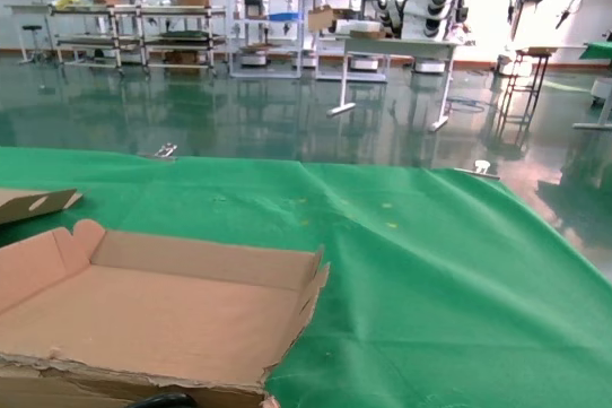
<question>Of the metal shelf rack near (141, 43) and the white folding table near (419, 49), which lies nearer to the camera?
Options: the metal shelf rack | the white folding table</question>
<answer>the white folding table</answer>
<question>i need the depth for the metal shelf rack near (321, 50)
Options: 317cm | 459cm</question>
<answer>459cm</answer>
